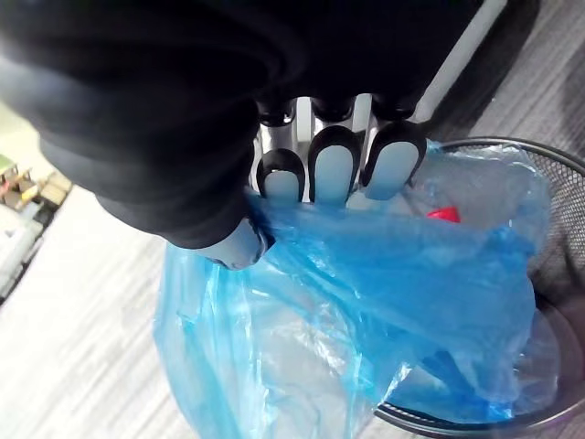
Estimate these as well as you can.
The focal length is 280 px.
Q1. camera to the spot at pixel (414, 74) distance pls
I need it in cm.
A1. 7.7cm

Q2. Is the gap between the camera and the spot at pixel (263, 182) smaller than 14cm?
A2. yes

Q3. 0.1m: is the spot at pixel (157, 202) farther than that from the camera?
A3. no

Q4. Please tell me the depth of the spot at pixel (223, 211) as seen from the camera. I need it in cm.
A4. 7.5cm

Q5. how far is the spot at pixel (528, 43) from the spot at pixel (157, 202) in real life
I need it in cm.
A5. 81.1cm

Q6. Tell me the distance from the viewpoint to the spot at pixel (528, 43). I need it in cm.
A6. 55.5cm

